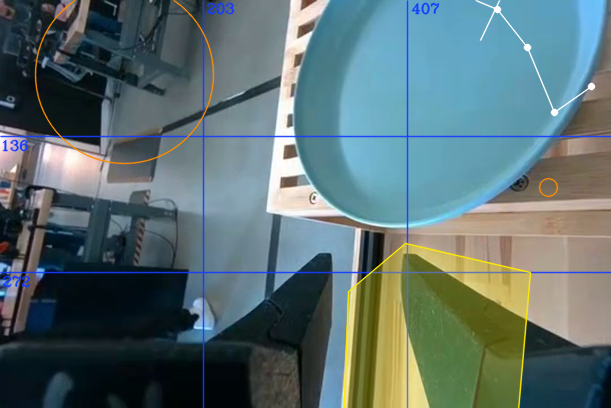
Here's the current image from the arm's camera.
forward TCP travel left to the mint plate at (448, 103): 10.6 cm
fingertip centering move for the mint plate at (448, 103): right 4.9 cm; up 4.0 cm
